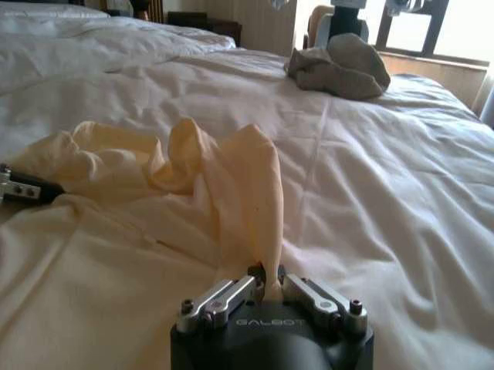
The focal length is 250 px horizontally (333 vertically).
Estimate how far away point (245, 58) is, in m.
1.16
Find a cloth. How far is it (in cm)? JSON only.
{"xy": [335, 77], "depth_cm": 76.3}
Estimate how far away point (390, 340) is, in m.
0.18
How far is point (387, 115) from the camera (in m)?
0.58
